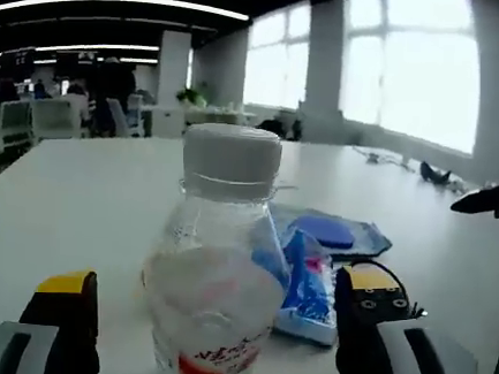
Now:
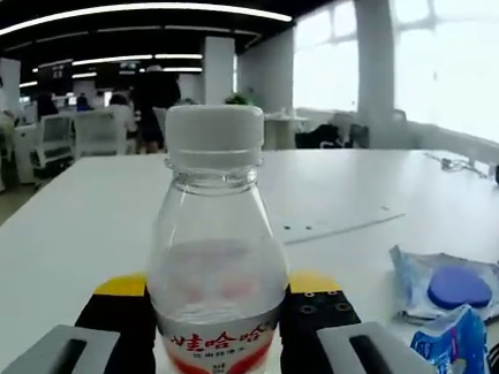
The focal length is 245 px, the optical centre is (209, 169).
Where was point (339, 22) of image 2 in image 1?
[293, 24]
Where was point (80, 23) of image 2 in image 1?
[46, 10]
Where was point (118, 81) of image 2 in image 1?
[76, 70]
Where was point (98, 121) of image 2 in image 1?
[56, 109]
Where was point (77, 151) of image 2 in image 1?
[35, 137]
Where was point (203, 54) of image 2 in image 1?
[160, 47]
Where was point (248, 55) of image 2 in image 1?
[203, 51]
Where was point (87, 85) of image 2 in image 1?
[45, 72]
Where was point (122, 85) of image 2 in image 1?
[79, 74]
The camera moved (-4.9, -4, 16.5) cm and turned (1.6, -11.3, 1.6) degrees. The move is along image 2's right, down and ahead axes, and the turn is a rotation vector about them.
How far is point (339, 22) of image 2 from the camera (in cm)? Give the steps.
Match in image 1: (293, 24)
Lens distortion: too large to triangulate
Estimated depth ≈ 274.7 cm
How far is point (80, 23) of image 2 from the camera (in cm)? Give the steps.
Match in image 1: (46, 10)
Lens distortion: too large to triangulate
Estimated depth ≈ 383.4 cm
